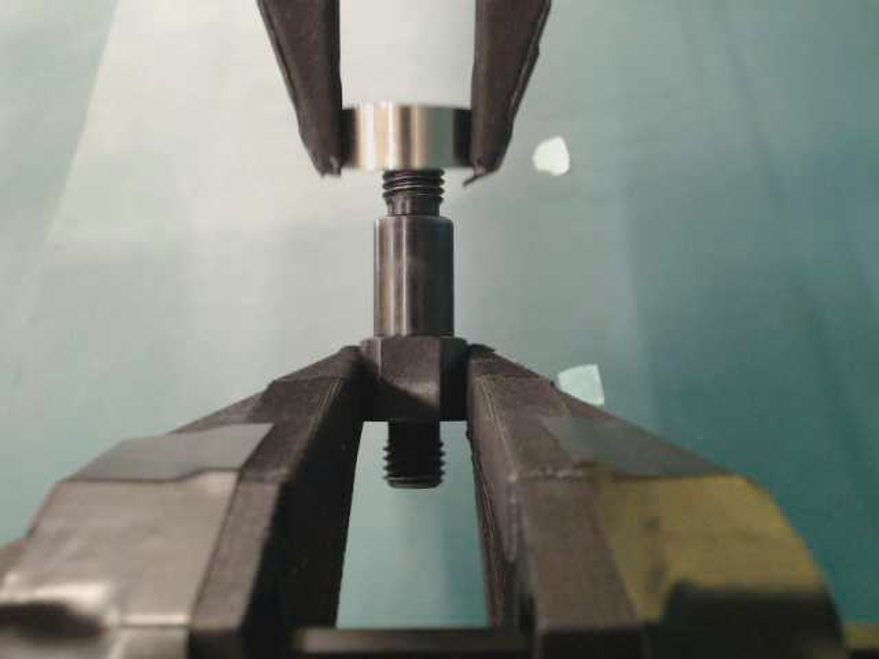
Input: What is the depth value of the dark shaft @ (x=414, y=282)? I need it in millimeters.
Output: 156 millimeters.
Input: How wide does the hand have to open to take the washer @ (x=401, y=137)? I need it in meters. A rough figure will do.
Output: 0.01 meters.
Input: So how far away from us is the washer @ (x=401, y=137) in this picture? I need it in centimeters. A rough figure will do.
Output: 15 centimeters.
